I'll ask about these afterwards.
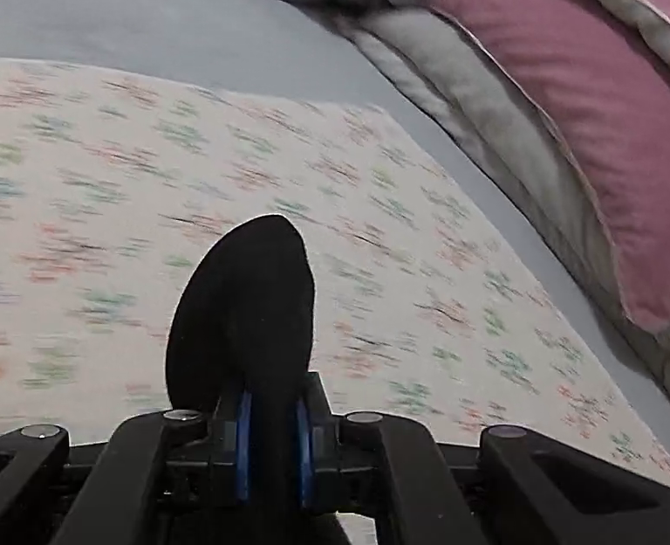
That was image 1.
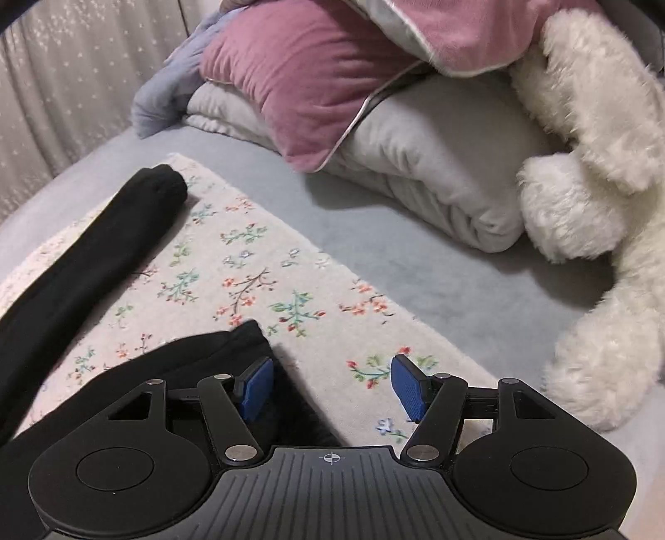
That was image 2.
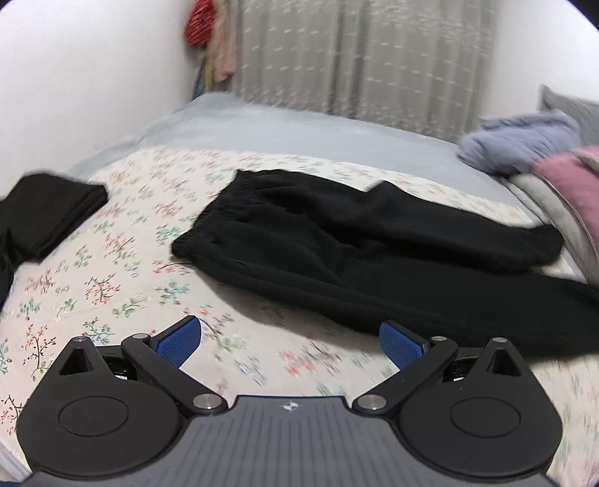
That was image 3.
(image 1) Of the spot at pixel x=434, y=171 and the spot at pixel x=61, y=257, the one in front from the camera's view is the spot at pixel x=61, y=257.
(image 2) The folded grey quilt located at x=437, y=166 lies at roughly 20 centimeters from the camera.
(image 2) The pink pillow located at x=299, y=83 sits 23 centimeters from the camera.
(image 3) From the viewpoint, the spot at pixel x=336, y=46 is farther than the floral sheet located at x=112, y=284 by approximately 144 centimeters.
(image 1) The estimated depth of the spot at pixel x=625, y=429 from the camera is 49 centimeters.
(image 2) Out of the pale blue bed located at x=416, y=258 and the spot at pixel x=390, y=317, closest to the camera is the spot at pixel x=390, y=317.
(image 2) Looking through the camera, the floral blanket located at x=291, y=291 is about 24 centimeters away.
